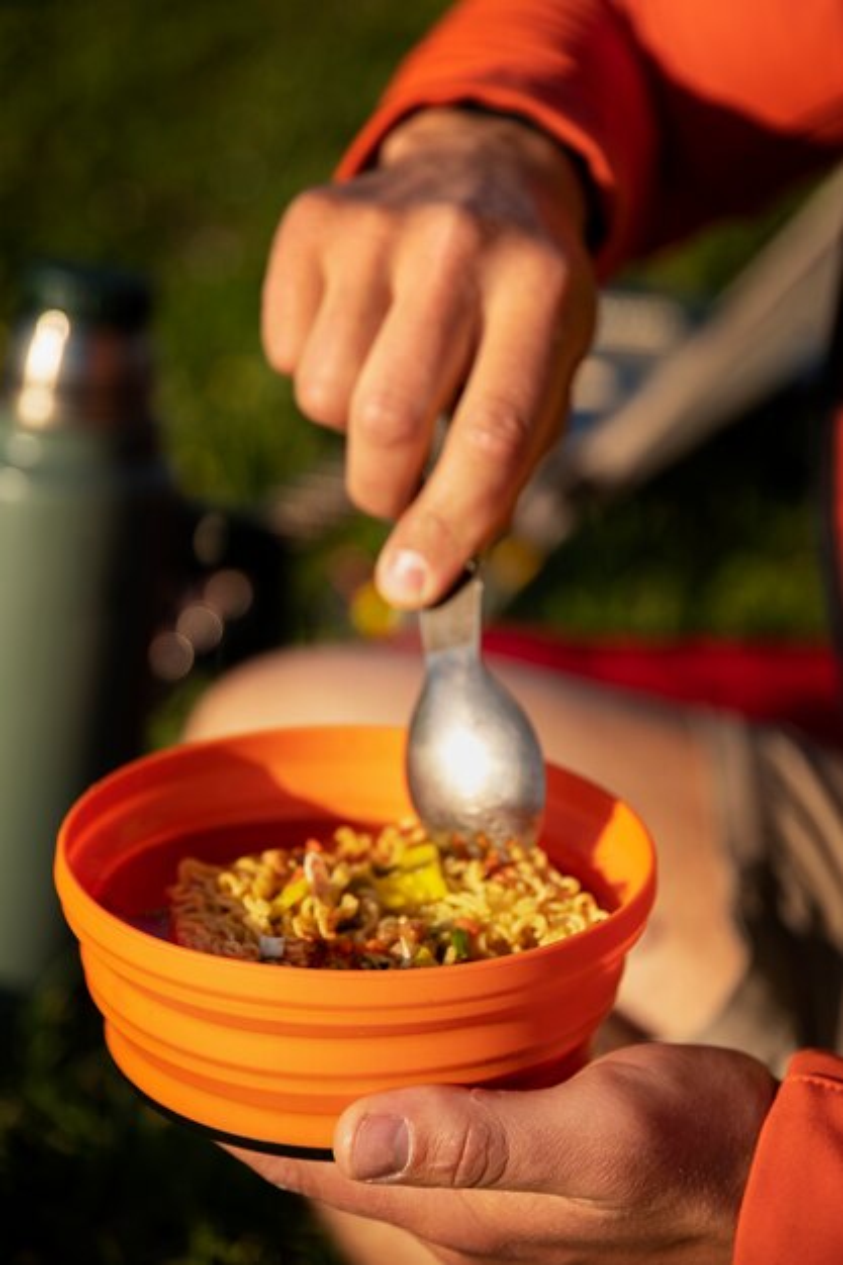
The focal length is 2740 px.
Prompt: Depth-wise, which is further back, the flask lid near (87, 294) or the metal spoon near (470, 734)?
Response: It would be the flask lid.

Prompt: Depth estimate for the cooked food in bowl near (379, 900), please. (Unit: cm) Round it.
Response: Looks like 75 centimetres.

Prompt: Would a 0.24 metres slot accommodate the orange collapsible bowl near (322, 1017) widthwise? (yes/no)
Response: Yes.

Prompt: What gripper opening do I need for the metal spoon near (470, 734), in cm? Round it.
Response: About 4 centimetres.

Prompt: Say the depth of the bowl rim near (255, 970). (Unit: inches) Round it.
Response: 26 inches, roughly.

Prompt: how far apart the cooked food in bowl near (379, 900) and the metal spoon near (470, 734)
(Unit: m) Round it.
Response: Somewhere around 0.06 metres.

